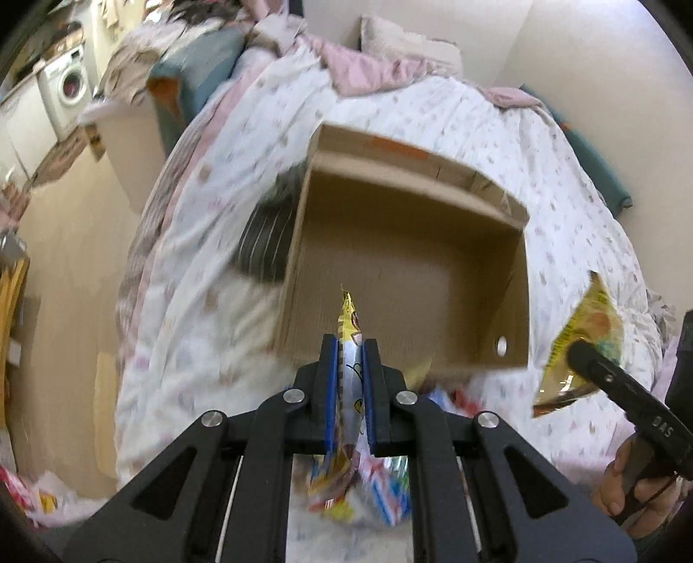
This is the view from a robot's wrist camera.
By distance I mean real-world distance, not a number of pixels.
spatial distance point (217, 219) to point (322, 256)	16.2 centimetres.
point (513, 293) ↔ point (398, 394) distance	29.2 centimetres.
which farther point (335, 111) vs point (227, 402)	Point (335, 111).
point (217, 219) distance to camera	33.9 centimetres.
point (335, 111) ↔ point (218, 260) distance	45.1 centimetres.
extra camera distance point (322, 256) compared to point (398, 394)	25.2 centimetres.
